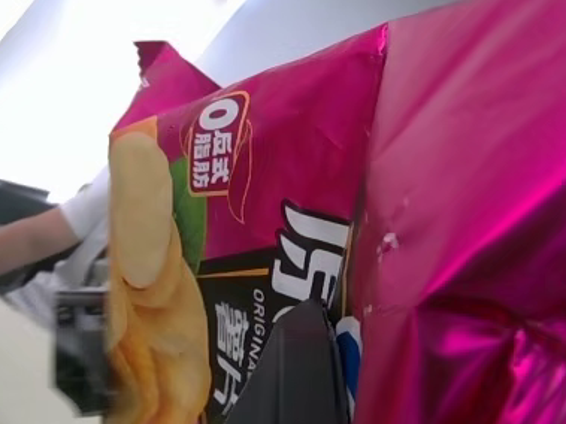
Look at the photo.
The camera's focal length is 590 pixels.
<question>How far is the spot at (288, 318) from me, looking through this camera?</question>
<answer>8.9 centimeters</answer>
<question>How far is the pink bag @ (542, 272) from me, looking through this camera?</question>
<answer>6.0 centimeters</answer>
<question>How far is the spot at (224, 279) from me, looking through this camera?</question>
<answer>12.4 centimeters</answer>
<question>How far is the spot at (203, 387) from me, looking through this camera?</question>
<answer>13.0 centimeters</answer>
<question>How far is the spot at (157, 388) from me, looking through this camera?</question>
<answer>14.5 centimeters</answer>
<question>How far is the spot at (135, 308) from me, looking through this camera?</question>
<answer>15.3 centimeters</answer>
